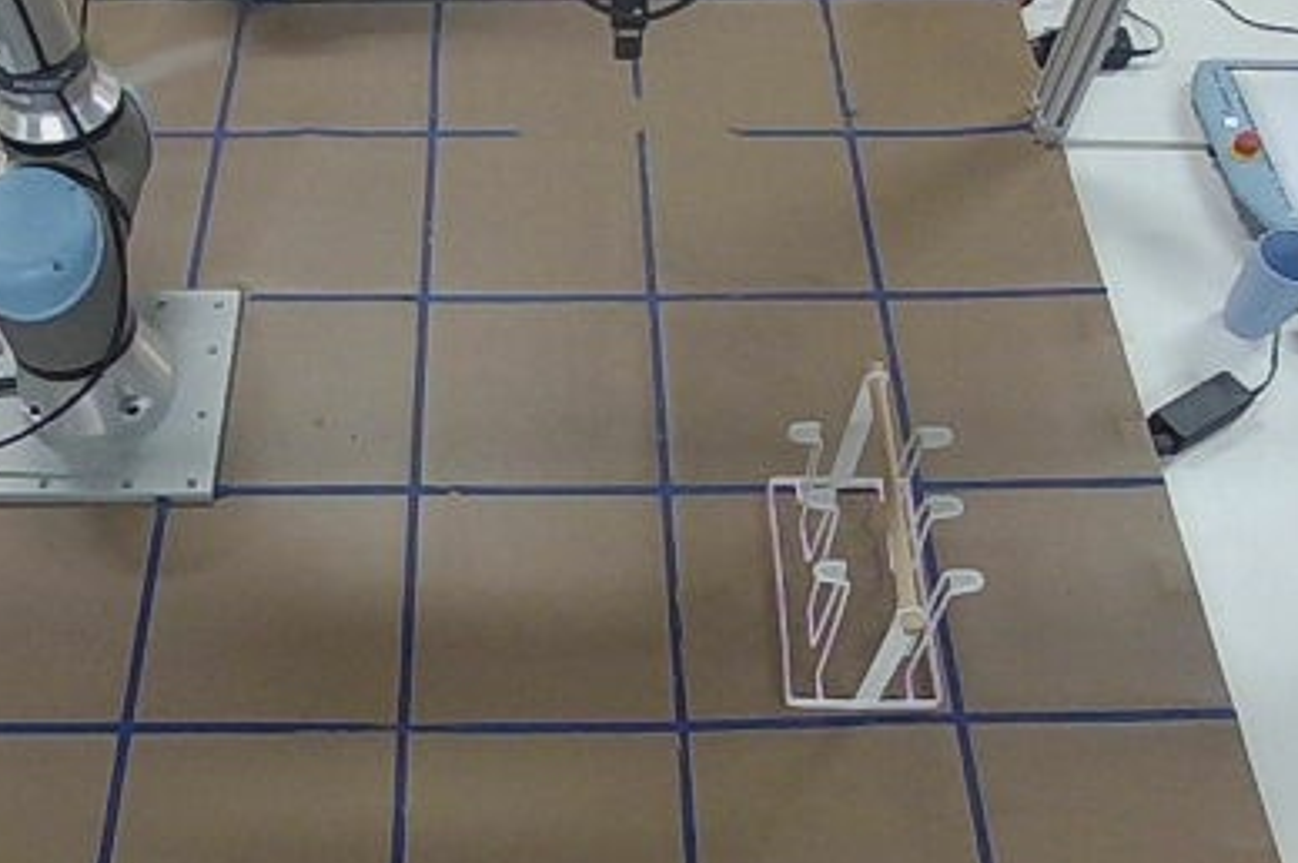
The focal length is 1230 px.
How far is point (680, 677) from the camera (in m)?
1.084
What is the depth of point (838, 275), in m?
1.308
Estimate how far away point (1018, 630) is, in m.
1.104
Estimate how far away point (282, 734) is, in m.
1.059
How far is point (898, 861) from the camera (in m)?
1.003
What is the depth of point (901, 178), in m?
1.384
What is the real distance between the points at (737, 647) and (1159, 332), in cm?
66.4
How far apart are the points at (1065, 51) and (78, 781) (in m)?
1.239
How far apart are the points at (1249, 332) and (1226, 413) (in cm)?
12.5
